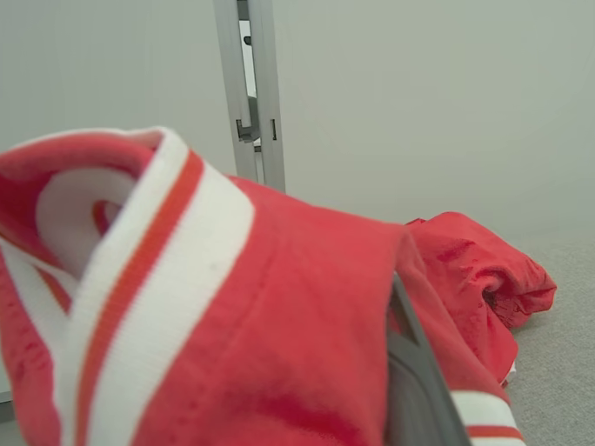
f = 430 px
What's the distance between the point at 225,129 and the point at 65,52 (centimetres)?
23.6 cm
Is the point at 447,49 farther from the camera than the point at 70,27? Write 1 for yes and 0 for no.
1
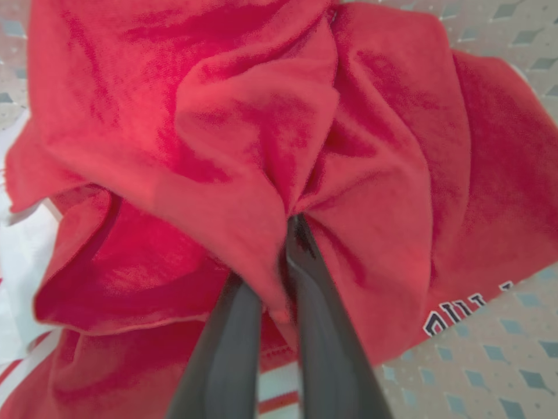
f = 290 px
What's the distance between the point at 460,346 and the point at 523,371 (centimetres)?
2.4 cm
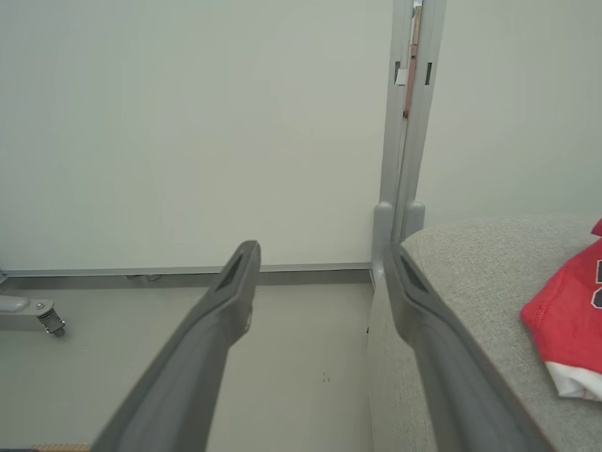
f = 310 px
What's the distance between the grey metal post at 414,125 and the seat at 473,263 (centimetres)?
36.2 cm
